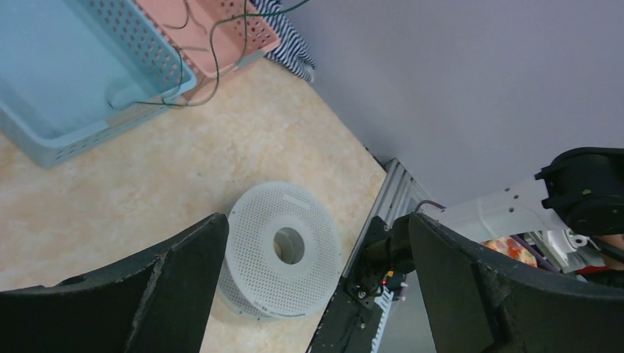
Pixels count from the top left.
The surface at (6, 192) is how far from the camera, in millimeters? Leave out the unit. 339
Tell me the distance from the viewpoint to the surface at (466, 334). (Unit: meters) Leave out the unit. 0.090
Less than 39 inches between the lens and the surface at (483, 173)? Yep.
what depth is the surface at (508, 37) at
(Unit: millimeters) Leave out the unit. 604
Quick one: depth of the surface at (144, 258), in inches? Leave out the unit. 3.5
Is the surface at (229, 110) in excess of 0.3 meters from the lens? Yep.
